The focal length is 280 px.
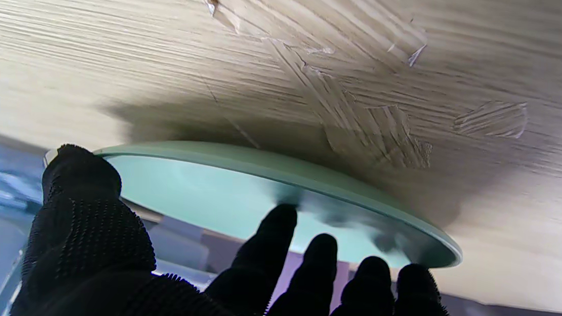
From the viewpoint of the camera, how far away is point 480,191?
100mm

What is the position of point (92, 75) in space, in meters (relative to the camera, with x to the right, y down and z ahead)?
(-0.060, -0.027, 0.091)

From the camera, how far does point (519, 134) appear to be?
6.7cm

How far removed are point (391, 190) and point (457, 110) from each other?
0.059 m

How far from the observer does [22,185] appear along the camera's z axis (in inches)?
10.11

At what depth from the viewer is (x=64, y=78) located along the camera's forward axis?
9.8cm

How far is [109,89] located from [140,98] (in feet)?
0.036

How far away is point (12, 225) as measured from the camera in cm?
21.0

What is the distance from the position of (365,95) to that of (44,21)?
0.083m

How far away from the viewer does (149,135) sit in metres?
0.128

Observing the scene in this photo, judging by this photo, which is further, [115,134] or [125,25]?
[115,134]

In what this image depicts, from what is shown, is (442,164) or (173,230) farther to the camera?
(173,230)

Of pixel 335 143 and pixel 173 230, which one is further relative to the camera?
pixel 173 230

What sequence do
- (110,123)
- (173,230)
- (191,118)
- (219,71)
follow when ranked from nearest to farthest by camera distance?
(219,71), (191,118), (110,123), (173,230)

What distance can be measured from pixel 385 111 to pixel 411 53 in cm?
2.0

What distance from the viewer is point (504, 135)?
0.224ft

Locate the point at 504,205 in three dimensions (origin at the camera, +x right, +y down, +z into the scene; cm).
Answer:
(8.8, 1.9, 10.7)

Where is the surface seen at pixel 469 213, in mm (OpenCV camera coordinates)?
(84, 25, 122)

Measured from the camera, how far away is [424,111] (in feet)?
0.221

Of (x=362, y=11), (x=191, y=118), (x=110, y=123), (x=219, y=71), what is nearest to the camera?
(x=362, y=11)

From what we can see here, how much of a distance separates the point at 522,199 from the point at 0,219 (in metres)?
0.310

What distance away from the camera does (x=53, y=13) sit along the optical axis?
68mm

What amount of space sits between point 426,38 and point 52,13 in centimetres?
8.4
